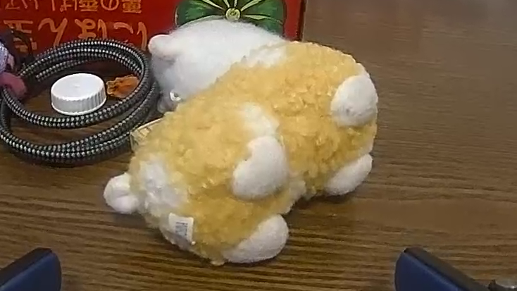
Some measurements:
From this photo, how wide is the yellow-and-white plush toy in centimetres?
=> 8.0 cm.
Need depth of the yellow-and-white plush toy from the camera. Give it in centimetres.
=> 16.2 cm.
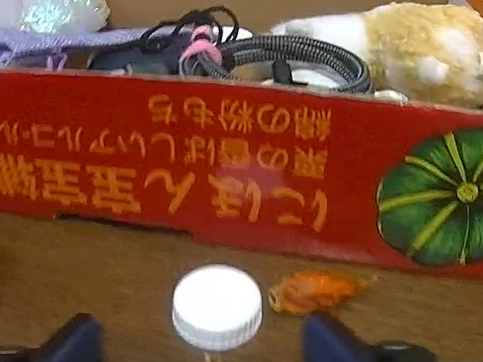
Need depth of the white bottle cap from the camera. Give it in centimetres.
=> 16.9 cm.
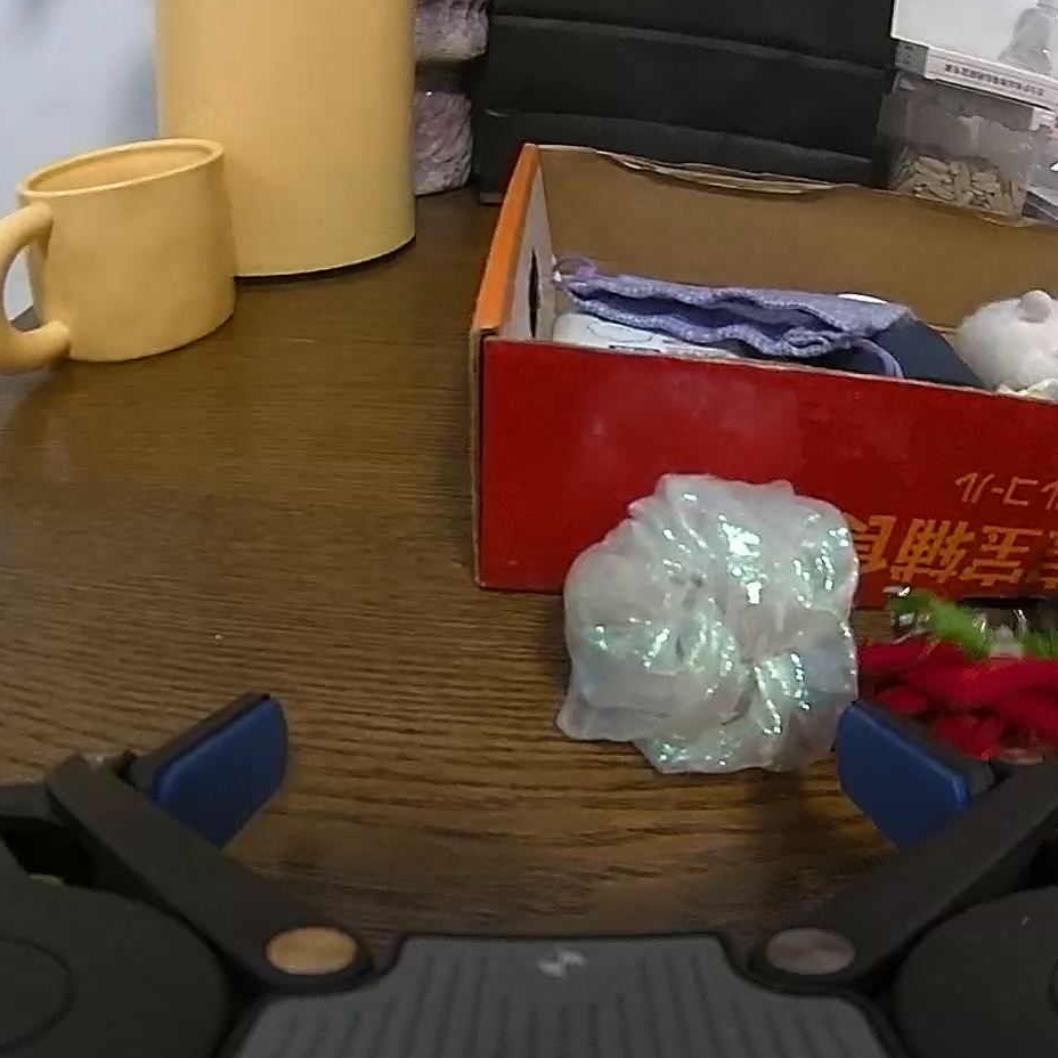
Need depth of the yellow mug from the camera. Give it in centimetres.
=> 29.1 cm.
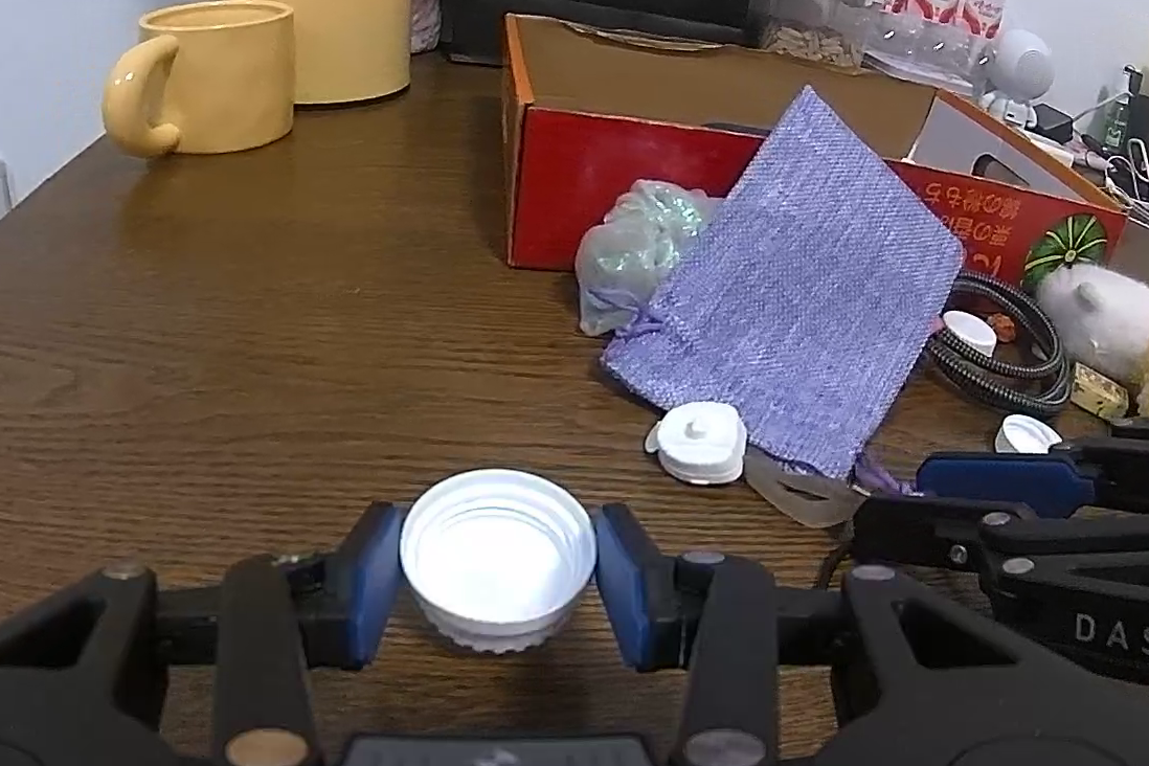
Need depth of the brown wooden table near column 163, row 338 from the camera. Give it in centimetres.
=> 26.5 cm.
